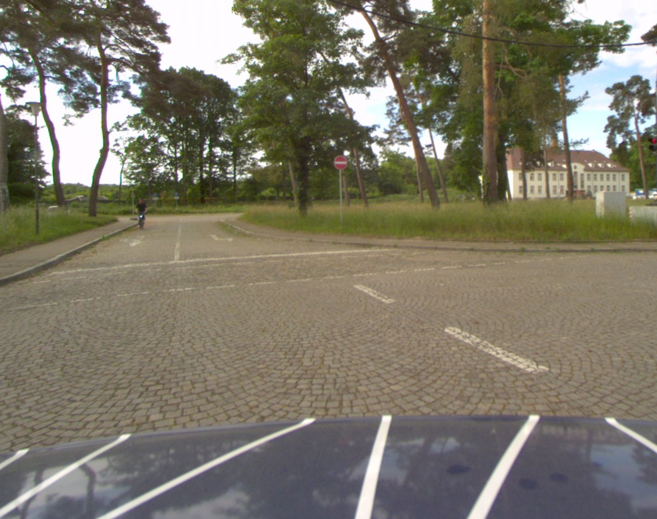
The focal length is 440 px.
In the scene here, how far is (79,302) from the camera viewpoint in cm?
849

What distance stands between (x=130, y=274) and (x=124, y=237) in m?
13.0

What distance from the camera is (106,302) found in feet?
27.0

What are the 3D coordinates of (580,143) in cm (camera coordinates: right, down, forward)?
(1022, -460, 1584)

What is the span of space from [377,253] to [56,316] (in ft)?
28.5

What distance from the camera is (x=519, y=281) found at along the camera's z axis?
8.47 meters

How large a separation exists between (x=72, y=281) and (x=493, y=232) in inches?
483

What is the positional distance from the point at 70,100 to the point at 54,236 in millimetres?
22310

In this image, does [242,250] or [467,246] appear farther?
[242,250]

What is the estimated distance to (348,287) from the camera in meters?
8.63

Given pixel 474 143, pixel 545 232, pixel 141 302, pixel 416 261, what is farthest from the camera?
pixel 474 143

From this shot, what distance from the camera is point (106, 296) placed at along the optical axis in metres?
8.87

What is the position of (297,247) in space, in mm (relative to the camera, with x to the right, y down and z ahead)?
(-972, -499, 16149)

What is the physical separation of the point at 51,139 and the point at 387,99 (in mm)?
30312

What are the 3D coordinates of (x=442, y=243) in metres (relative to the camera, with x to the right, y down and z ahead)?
(4.08, -0.55, 14.88)

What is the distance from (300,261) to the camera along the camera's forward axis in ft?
41.1

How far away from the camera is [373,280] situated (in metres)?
9.23

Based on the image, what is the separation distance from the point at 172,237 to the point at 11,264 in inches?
328

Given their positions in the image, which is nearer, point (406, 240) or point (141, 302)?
point (141, 302)

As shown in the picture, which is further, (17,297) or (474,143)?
(474,143)

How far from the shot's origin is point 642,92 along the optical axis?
203ft

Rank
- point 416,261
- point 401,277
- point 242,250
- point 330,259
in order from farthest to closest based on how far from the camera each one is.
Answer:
point 242,250, point 330,259, point 416,261, point 401,277

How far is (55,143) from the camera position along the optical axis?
127ft
